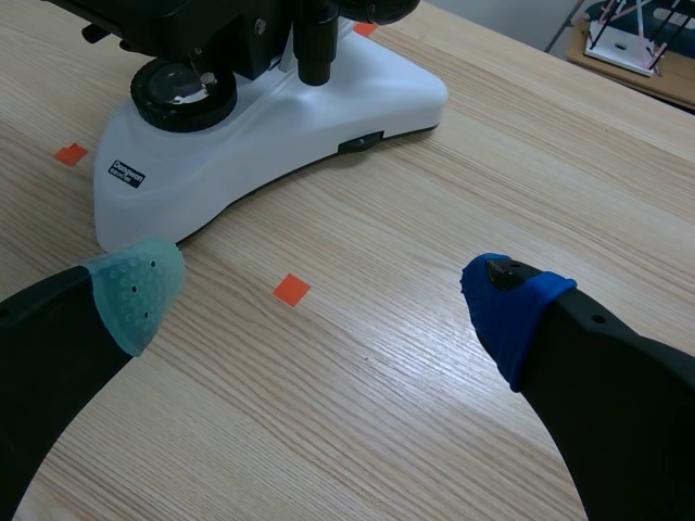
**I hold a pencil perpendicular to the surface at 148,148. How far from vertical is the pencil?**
28°

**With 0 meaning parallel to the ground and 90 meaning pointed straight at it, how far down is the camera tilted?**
61°

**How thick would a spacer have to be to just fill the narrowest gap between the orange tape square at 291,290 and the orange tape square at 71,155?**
196 mm

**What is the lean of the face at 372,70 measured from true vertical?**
74°

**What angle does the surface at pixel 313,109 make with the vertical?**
54°

